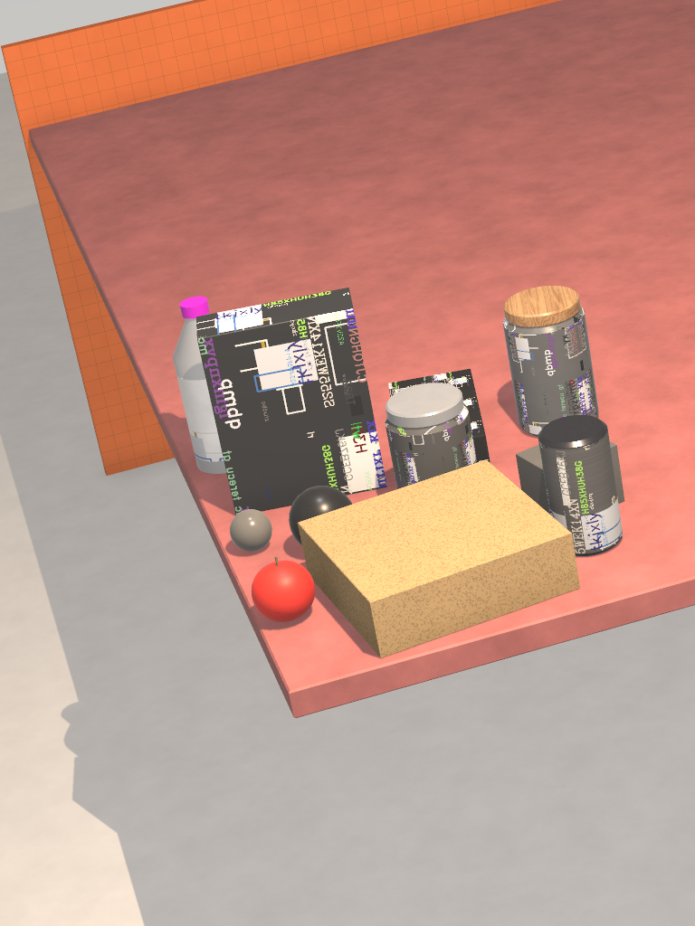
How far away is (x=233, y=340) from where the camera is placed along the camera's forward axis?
2401 millimetres

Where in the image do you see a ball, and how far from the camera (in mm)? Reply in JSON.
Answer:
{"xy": [251, 530], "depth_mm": 2380}

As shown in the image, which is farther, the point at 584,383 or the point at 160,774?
the point at 160,774

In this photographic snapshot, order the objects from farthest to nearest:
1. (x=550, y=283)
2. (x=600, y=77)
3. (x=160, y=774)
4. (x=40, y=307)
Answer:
(x=40, y=307), (x=600, y=77), (x=160, y=774), (x=550, y=283)

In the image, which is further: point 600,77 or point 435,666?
point 600,77

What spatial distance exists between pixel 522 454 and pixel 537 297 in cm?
22.1

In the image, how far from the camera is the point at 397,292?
2970 mm

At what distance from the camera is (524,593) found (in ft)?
7.223

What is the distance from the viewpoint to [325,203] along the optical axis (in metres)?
3.315

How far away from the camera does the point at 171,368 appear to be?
2877 millimetres

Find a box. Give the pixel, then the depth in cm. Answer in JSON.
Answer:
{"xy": [438, 557], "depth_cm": 219.8}

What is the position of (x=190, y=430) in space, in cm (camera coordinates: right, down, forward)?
(-17.0, -3.5, 258.5)

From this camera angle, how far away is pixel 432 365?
274.7 centimetres

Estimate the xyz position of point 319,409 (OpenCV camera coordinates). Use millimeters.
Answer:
(-28, -55, 2440)

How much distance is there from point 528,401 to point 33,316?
101.70 inches

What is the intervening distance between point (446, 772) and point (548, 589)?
98.0cm

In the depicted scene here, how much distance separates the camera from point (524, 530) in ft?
7.271

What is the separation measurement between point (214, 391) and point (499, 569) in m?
0.402

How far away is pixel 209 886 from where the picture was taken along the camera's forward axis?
300.6 cm
